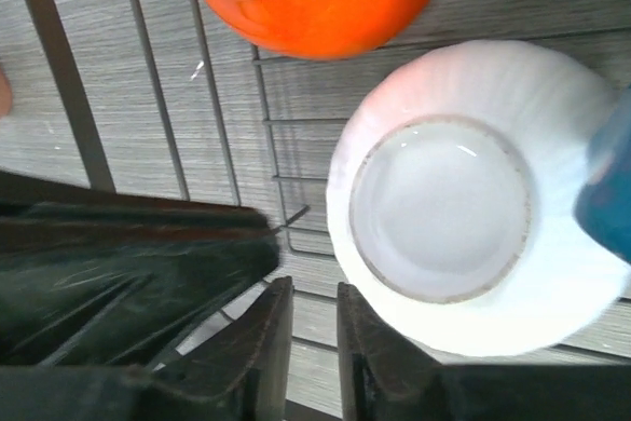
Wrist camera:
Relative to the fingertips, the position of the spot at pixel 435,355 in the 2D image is lower.
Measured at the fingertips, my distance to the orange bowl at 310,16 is 9.4 centimetres.
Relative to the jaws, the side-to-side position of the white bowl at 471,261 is 5.1 centimetres to the right.
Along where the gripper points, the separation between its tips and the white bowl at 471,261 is 0.6 centimetres.
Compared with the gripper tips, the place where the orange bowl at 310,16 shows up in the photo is higher.
